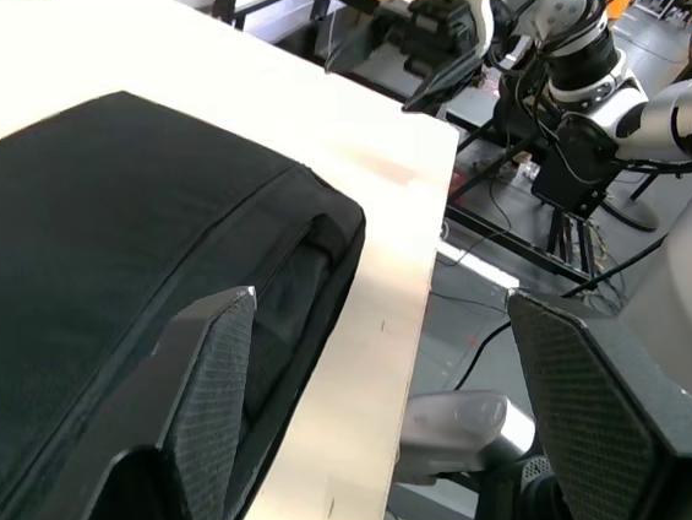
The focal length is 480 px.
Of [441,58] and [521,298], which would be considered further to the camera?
[441,58]

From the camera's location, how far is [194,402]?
63 millimetres

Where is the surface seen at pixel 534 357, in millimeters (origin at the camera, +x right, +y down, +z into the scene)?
(35, 18, 90)

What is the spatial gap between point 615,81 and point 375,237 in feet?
0.844

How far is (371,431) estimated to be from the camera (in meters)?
0.316

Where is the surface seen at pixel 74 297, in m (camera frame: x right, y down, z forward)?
(-0.159, 0.022, 0.277)

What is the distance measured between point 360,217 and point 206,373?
14.66 inches

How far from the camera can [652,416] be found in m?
0.059

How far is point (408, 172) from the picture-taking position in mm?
589

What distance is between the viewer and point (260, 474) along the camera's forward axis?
26.8cm

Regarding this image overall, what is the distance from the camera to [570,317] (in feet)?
0.255

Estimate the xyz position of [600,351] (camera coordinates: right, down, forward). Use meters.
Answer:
(0.036, 0.013, 0.069)

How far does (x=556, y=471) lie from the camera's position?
0.263 feet

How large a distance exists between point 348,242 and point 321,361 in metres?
0.103

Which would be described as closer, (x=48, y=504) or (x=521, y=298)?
(x=48, y=504)

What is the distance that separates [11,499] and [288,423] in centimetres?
14.5

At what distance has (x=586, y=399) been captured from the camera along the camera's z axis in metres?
0.071

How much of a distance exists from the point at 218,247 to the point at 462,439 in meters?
0.356

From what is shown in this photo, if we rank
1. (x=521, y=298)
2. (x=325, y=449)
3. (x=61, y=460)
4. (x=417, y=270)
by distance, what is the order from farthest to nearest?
1. (x=417, y=270)
2. (x=325, y=449)
3. (x=61, y=460)
4. (x=521, y=298)

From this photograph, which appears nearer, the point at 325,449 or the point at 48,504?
the point at 48,504

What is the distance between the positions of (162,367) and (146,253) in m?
0.270

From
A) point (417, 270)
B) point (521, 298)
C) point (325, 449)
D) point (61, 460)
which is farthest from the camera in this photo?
point (417, 270)

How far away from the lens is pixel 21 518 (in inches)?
7.78
